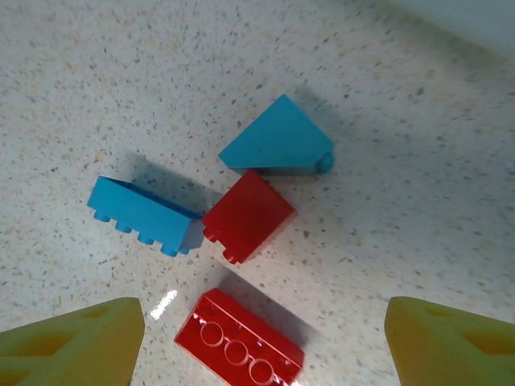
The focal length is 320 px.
<question>Pretend the robot grabs the red lego located at x=251, y=213 and brings it to the blue brick located at x=159, y=220. Does the gripper carry it left or right in the frame?</question>
<answer>Left.</answer>
<question>The red lego located at x=251, y=213 narrower than 80 millimetres? (yes/no)</question>
<answer>Yes.</answer>
